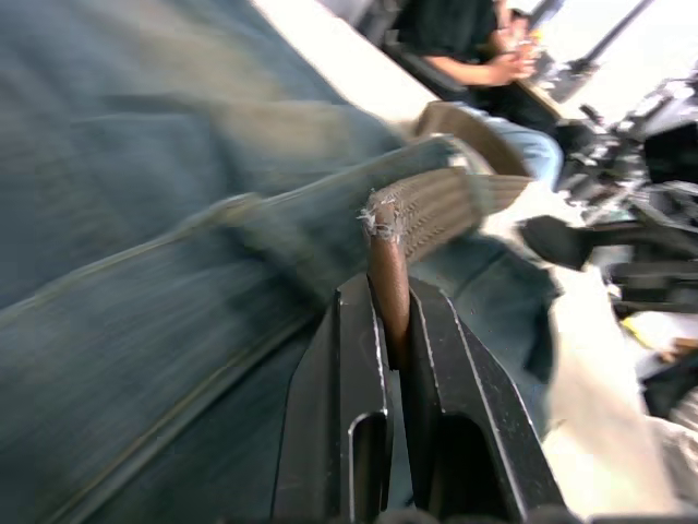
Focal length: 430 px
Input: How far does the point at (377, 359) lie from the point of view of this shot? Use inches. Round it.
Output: From where the picture was taken, the point at (377, 359) is about 3 inches away.
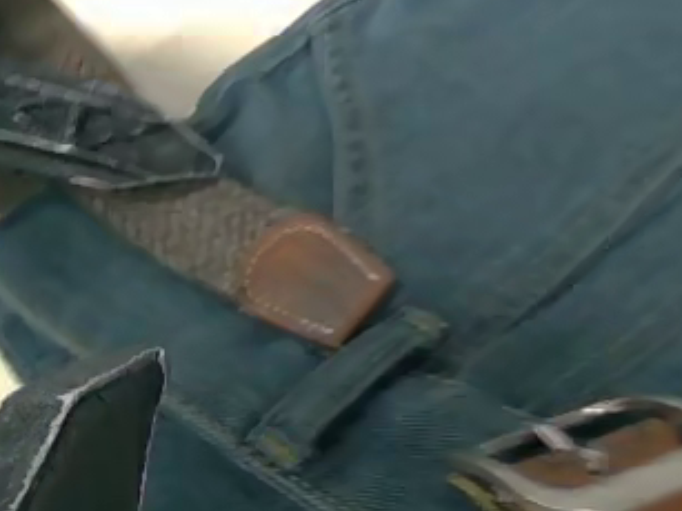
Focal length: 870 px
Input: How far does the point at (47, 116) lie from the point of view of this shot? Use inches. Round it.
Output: From where the picture was taken, the point at (47, 116) is about 9 inches away.
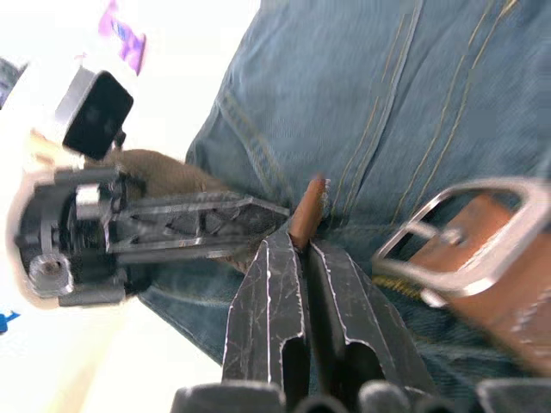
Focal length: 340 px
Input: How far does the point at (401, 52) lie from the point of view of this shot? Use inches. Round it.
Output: From where the picture was taken, the point at (401, 52) is about 7 inches away.
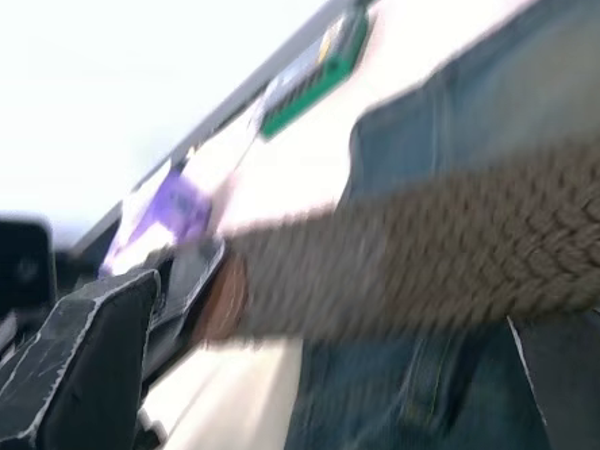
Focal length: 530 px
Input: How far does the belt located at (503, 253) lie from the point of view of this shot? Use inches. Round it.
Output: From where the picture was taken, the belt located at (503, 253) is about 3 inches away.
